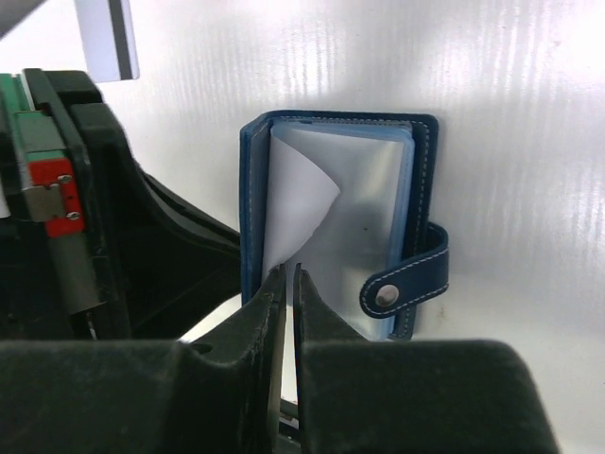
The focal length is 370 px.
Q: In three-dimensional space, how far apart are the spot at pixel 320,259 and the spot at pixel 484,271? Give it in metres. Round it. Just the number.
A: 0.07
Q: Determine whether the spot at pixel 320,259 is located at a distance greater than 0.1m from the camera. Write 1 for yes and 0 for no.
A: 1
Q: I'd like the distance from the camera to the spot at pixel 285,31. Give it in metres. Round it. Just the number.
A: 0.17
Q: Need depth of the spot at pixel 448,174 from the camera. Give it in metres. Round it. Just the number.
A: 0.15
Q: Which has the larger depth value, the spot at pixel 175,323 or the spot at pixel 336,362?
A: spot at pixel 175,323
